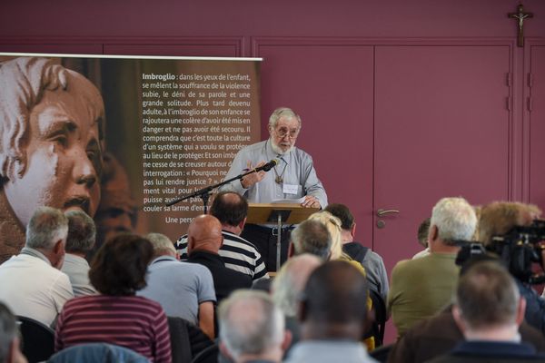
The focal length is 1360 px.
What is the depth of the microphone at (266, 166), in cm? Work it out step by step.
Opposite edges: (255, 171), (278, 162)
Actual size parallel to the image plane ≈ 15.2 cm
Apparent size = √((278 - 255)² + (171 - 162)²) = 25 px
Distance from the camera = focal length × actual size / apparent size = 1360 × 15.2 / 25 = 826.9 cm
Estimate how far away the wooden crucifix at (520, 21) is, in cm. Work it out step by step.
Opposite edges: (529, 11), (517, 46)
Actual size parallel to the image plane ≈ 31.3 cm
Apparent size = √((529 - 517)² + (46 - 11)²) = 37 px
Distance from the camera = focal length × actual size / apparent size = 1360 × 31.3 / 37 = 1150.5 cm
